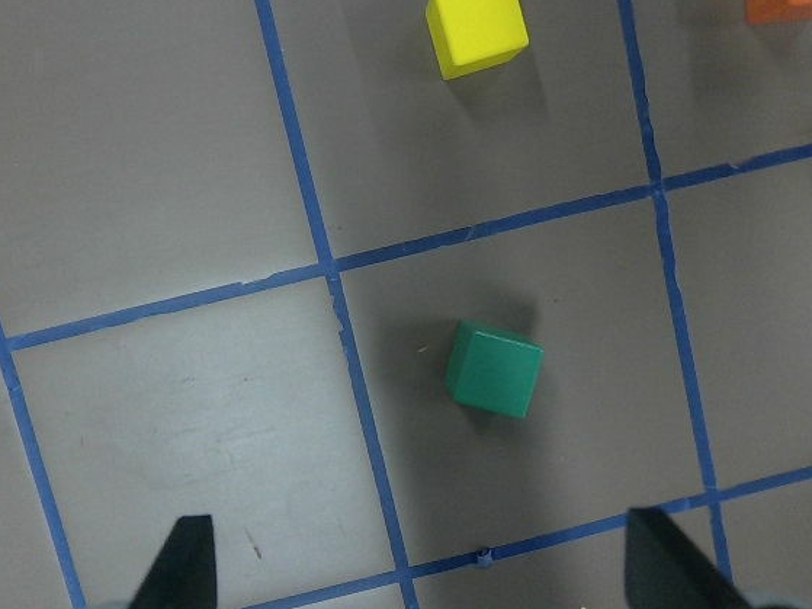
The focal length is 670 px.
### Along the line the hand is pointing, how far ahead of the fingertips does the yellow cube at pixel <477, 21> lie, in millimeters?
281 millimeters

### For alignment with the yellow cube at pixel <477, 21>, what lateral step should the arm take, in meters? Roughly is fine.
0.06 meters to the right

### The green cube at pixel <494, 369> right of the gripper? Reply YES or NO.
YES

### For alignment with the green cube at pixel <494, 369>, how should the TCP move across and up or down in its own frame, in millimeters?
72 millimeters to the right, then 30 millimeters down

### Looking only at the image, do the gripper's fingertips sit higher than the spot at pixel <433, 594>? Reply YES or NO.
YES

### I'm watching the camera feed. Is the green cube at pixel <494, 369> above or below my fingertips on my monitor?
above

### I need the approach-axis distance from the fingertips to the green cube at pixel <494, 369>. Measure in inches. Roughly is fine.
11 inches

